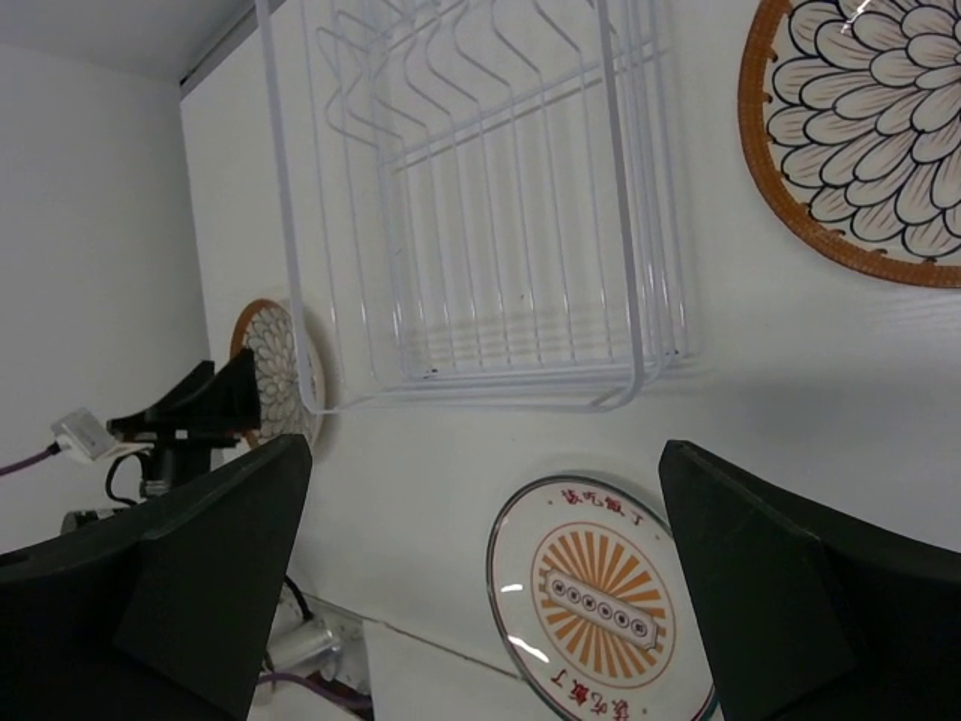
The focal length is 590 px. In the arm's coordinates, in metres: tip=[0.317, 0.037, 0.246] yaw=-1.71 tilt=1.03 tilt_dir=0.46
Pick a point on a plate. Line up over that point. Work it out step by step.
Plate: at (595, 619)
Where the gripper would land: (792, 379)
Gap right in the image ≈ -0.132 m
Gap up in the image ≈ -0.188 m
Image right, in the arm's axes = (cos(yaw), sin(yaw)) = (cos(-1.71), sin(-1.71)) = (-0.139, -0.990)
Image up, in the arm's axes = (-sin(yaw), cos(yaw)) = (0.990, -0.139)
Move = gap right × image right + gap up × image up = -0.132 × (-0.139, -0.990) + (-0.188) × (0.990, -0.139) = (-0.168, 0.157) m
New position = tip + move = (0.317, 0.037) + (-0.168, 0.157) = (0.149, 0.194) m
Length of the move = √((-0.168)² + 0.157²) = 0.230 m
Lined up already (within 0.02 m)? 0.230 ≥ 0.02, so no
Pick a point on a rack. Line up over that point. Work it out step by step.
Rack: at (475, 149)
Where the gripper would land: (792, 379)
Gap right in the image ≈ -0.243 m
Gap up in the image ≈ 0.175 m
Image right, in the arm's axes = (cos(yaw), sin(yaw)) = (cos(-1.71), sin(-1.71)) = (-0.139, -0.990)
Image up, in the arm's axes = (-sin(yaw), cos(yaw)) = (0.990, -0.139)
Move = gap right × image right + gap up × image up = -0.243 × (-0.139, -0.990) + 0.175 × (0.990, -0.139) = (0.207, 0.216) m
New position = tip + move = (0.317, 0.037) + (0.207, 0.216) = (0.524, 0.253) m
Length of the move = √(0.207² + 0.216²) = 0.299 m
Lined up already (within 0.02 m)? 0.299 ≥ 0.02, so no
